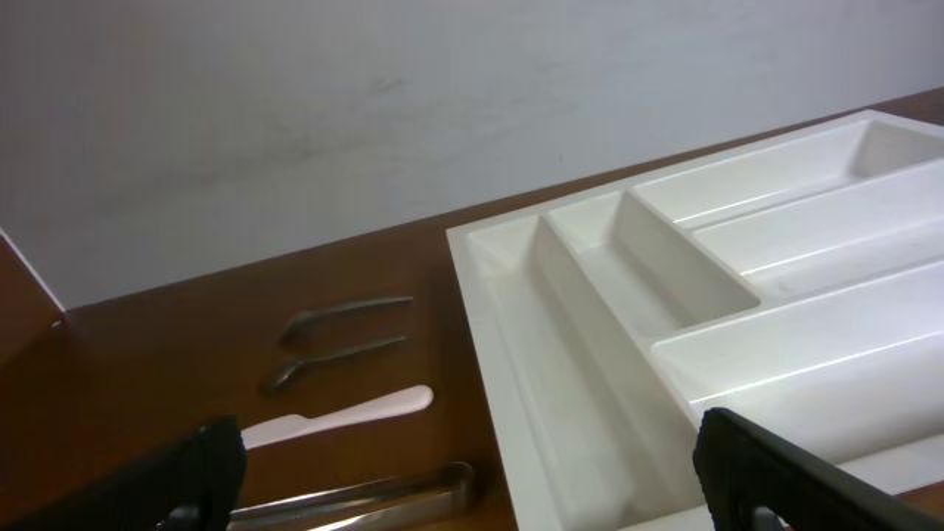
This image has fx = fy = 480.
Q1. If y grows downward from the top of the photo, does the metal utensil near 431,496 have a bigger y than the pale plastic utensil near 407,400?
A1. yes

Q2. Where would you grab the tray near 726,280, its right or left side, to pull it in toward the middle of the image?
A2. left

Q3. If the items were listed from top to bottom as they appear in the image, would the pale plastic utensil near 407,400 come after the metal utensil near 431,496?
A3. no

